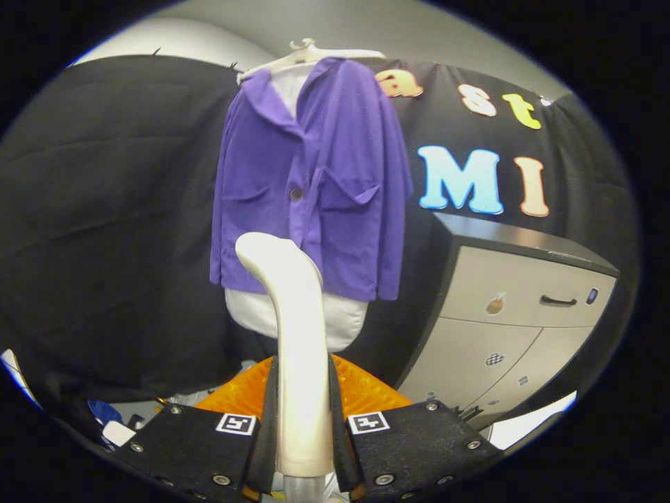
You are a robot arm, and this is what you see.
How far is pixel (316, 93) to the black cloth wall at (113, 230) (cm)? 84.4
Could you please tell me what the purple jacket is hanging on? The purple jacket is hanging on a white hanger.
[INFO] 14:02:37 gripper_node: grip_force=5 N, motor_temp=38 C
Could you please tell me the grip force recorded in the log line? The recorded grip force is 5 N.
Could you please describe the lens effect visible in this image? Fisheye distortion with dark corners
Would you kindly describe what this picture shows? A gripper holds a pale, curved handle-like object in front of a purple jacket on a hanger, with a drawer cabinet and colourful letters against a black cloth backdrop.
